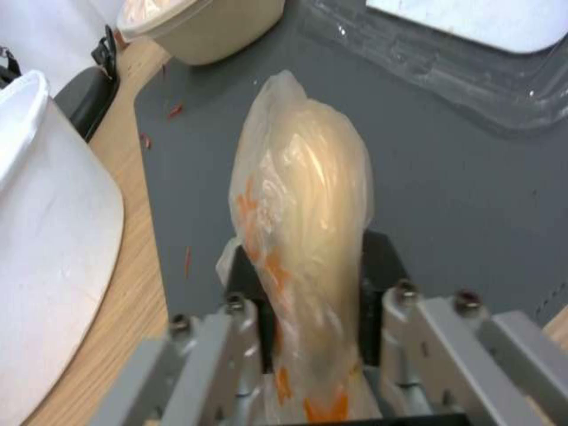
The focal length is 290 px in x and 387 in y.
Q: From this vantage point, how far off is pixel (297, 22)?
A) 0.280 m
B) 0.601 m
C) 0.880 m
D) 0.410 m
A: A
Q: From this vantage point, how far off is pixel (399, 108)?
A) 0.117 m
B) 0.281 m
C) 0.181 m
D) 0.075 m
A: C
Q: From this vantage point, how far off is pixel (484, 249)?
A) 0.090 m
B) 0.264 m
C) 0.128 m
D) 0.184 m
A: C
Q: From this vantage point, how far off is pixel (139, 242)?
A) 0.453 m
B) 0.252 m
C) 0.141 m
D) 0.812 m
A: B
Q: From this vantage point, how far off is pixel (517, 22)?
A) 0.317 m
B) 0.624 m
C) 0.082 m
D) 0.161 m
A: D
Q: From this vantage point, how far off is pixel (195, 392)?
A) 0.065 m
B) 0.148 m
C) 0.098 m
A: A
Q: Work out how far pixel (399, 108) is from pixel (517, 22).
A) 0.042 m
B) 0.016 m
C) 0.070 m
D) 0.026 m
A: C
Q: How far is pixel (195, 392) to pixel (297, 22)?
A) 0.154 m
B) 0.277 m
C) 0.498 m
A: B
